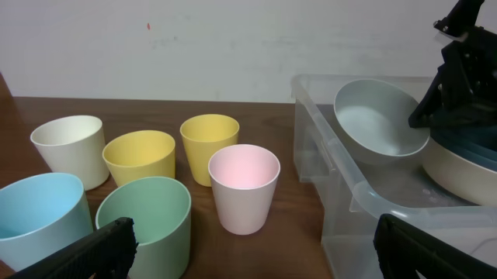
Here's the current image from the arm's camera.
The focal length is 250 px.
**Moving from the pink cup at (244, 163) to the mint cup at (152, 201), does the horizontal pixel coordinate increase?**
no

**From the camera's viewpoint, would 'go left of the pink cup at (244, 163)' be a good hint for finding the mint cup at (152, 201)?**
yes

